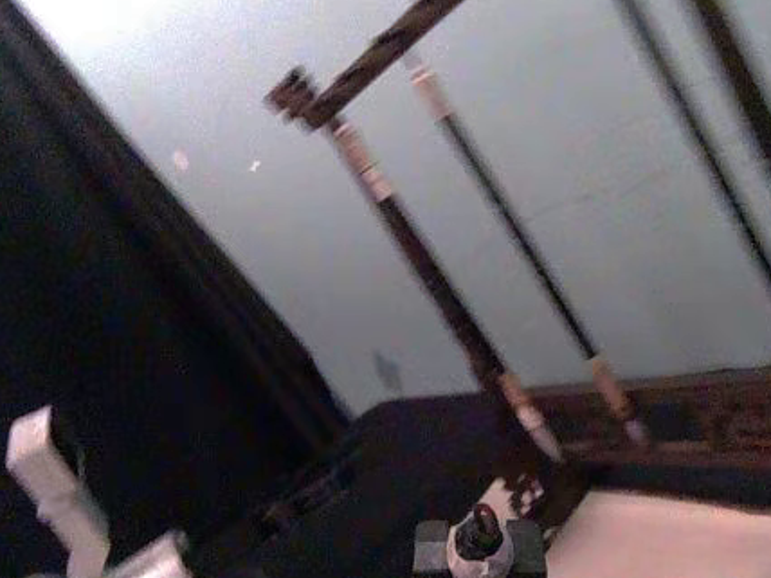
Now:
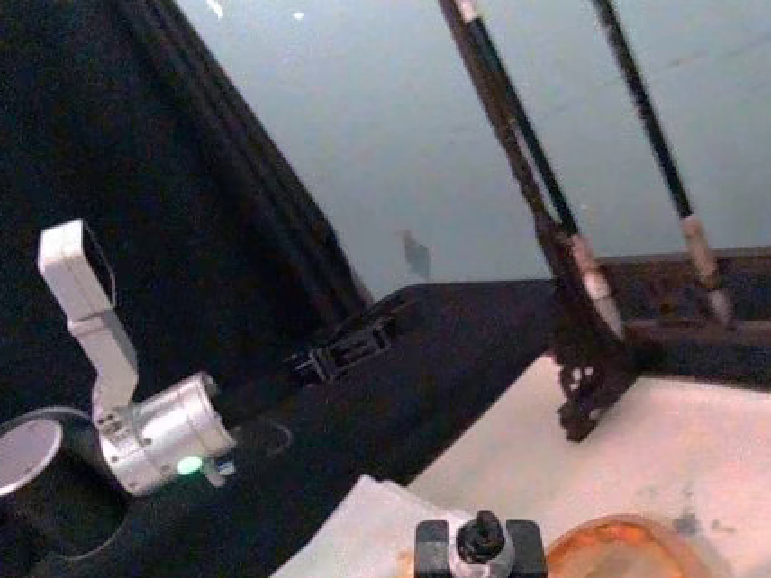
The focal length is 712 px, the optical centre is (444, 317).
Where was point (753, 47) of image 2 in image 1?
[650, 183]
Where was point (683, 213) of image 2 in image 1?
[588, 354]
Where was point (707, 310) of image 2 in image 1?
[627, 436]
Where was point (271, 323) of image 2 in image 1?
[254, 449]
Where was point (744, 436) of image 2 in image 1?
[680, 550]
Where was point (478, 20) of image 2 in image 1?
[390, 199]
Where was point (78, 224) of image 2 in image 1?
[46, 413]
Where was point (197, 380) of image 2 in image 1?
[169, 539]
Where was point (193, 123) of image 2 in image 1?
[167, 266]
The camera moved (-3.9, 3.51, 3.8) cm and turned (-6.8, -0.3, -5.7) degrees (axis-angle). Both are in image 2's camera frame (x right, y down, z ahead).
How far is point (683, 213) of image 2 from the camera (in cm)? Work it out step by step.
In image 1: (588, 354)
Lens distortion: small
Without the rotation = (588, 354) rotated by (6.8, 0.3, 5.7) degrees = (592, 284)
Parallax in x = 592 - 683 = -91 px
Pixels from centre = 592 - 444 = 148 px
Depth = (focal length × move right - pixels from centre × move ahead) / parallax = (712 × (-3.9) - 148 × 3.8) / (-91) = (-2776.8 - 562.4) / (-91) = -3339.2 / (-91) = 36.7 cm
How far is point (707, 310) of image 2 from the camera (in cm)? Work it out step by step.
In image 1: (627, 436)
Lens distortion: small
Without the rotation = (627, 436) rotated by (6.8, 0.3, 5.7) degrees = (620, 368)
Parallax in x = 620 - 707 = -87 px
Pixels from centre = 620 - 444 = 176 px
Depth = (focal length × move right - pixels from centre × move ahead) / parallax = (712 × (-3.9) - 176 × 3.8) / (-87) = (-2776.8 - 668.8) / (-87) = -3445.6 / (-87) = 39.6 cm
